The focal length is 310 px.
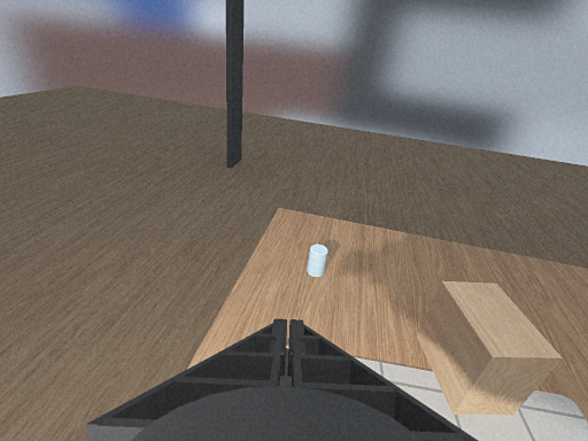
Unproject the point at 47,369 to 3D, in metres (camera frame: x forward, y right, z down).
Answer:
(1.043, -0.827, 0.499)

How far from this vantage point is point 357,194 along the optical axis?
8.161 ft

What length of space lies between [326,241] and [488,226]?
7.362 ft

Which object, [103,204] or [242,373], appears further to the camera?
[103,204]

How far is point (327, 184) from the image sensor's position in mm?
2603

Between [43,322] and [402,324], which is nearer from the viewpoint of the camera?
[402,324]

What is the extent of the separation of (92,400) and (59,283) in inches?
25.06

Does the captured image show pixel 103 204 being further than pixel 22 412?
Yes

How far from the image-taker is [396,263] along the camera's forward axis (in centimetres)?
43.1

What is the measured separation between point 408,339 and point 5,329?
4.855 feet

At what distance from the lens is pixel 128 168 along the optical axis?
8.103ft

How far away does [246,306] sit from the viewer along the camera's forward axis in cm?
33.7

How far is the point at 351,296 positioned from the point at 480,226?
7.415ft

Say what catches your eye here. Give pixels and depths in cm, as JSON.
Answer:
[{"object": "block", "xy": [484, 349], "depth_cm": 22.5}, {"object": "cylinder", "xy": [317, 260], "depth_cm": 37.4}]

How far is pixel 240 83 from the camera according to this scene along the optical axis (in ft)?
8.172

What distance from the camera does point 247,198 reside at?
2243 mm

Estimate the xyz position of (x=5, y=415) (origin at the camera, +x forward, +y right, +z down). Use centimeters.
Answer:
(91.5, -85.0, 57.3)

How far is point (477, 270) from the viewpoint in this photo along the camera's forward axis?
436mm
